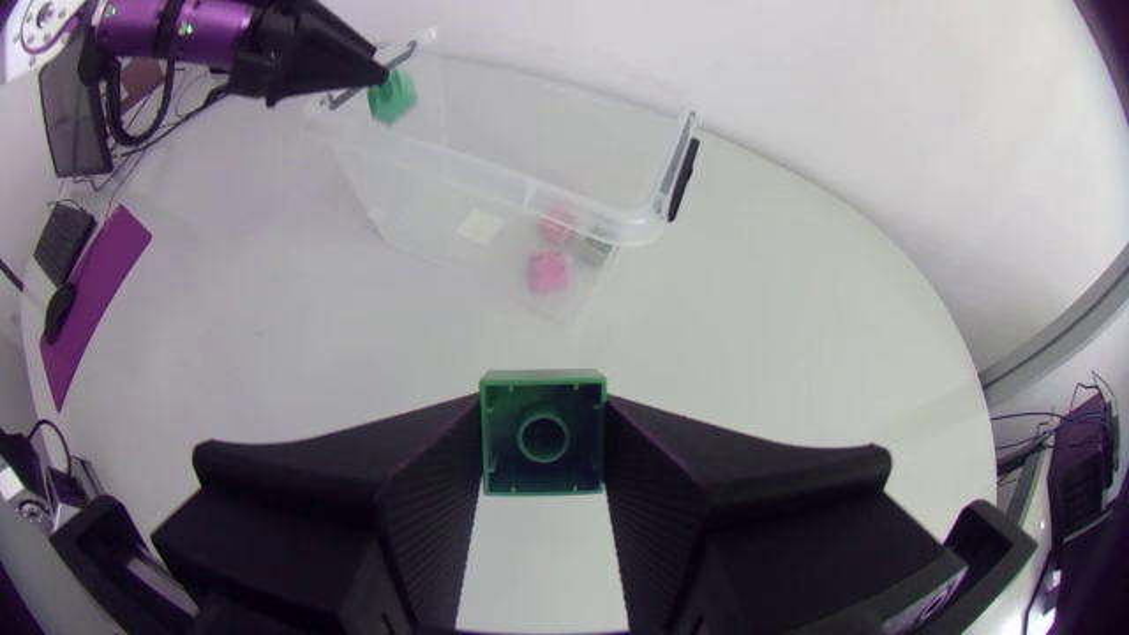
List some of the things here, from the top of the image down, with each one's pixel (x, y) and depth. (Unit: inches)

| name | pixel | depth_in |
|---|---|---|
| clear plastic bin | [523, 170] | 16.7 |
| pink cube | [551, 226] | 10.5 |
| pink cube | [547, 270] | 12.6 |

